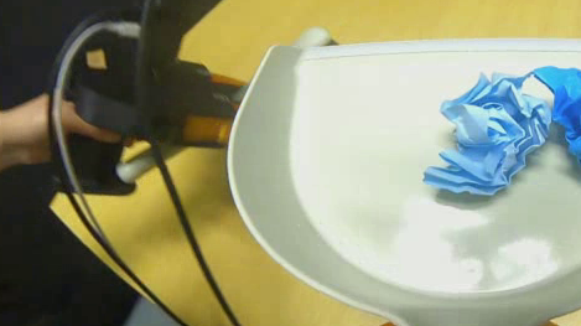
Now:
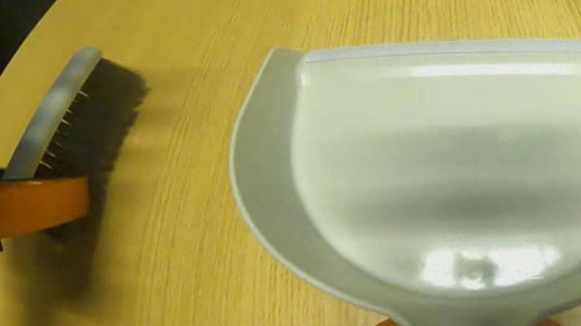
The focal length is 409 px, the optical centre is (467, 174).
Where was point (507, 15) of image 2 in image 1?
hidden
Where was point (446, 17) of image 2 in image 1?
hidden
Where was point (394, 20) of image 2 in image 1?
hidden
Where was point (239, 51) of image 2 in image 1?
hidden
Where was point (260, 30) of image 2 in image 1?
hidden
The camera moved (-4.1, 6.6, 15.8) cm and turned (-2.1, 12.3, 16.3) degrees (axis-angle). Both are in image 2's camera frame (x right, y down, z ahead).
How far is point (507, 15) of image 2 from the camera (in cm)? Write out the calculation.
In image 1: hidden, so can't triangulate
Depth by eye ≈ 22.1 cm
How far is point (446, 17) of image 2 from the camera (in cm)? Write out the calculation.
In image 1: hidden, so can't triangulate
Depth by eye ≈ 22.0 cm
